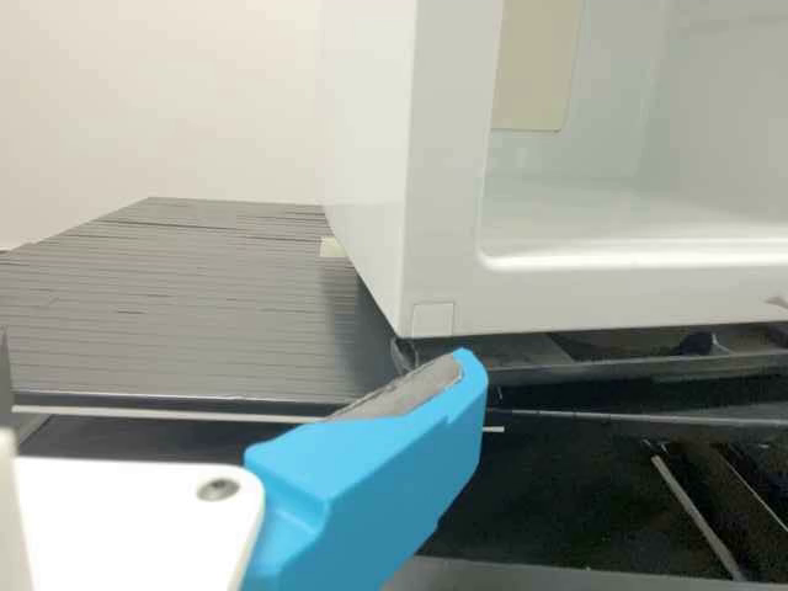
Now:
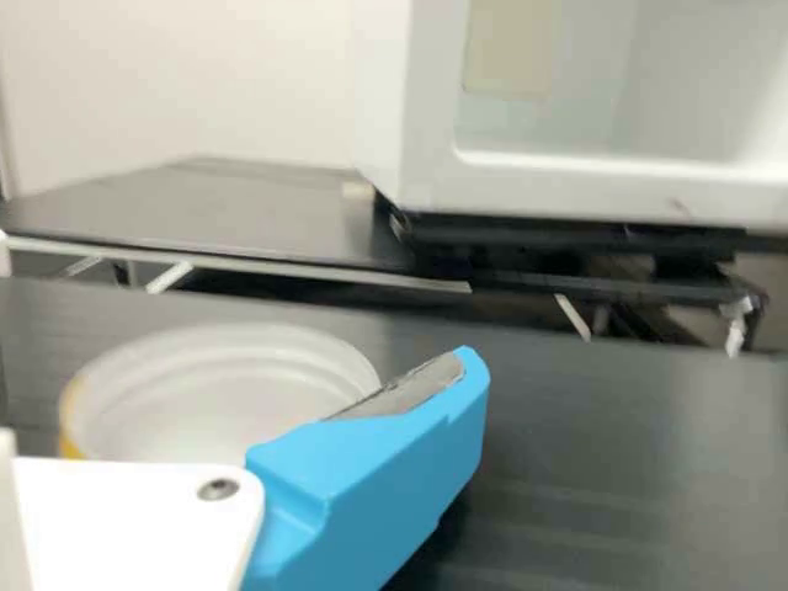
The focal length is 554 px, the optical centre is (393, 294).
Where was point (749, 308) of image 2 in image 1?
out of view
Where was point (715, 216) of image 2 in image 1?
out of view
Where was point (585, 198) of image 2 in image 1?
[658, 311]
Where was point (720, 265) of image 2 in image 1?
out of view
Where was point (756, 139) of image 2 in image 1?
out of view
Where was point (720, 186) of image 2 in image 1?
out of view
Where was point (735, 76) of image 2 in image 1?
out of view
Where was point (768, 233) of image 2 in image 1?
out of view
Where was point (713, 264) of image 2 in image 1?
out of view
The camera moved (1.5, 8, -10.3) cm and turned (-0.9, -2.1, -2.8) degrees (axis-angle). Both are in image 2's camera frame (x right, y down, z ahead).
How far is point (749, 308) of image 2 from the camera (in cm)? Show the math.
Match in image 1: out of view, so can't triangulate
Estimated depth ≈ 39.8 cm
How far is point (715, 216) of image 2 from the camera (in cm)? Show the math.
Match in image 1: out of view, so can't triangulate
Estimated depth ≈ 40.8 cm
